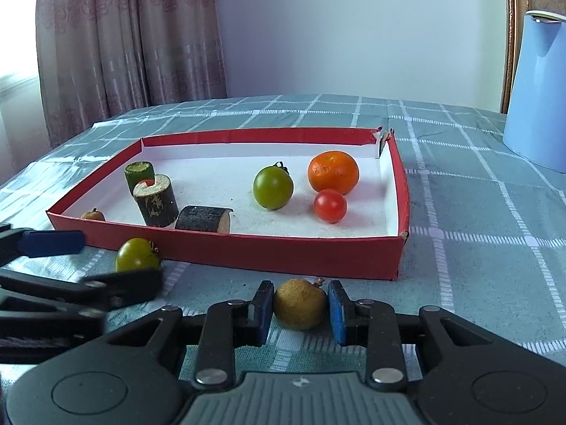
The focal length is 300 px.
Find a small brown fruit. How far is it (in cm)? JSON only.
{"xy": [299, 304], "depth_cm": 12.7}
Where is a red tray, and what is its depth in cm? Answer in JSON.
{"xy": [231, 248], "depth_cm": 18.2}
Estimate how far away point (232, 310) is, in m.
0.091
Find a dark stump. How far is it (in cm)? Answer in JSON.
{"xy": [155, 199], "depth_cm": 22.5}
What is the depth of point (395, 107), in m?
0.543
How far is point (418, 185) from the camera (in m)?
0.281
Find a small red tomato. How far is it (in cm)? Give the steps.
Pixel: (330, 204)
Edges: (315, 197), (345, 215)
Span in the image = √((345 − 315)² + (215 − 197)²) = 35 px
True span ≈ 2.7 cm
Distance = focal length × true span ÷ span in the image = 300 × 2.7 ÷ 35 = 23.1 cm
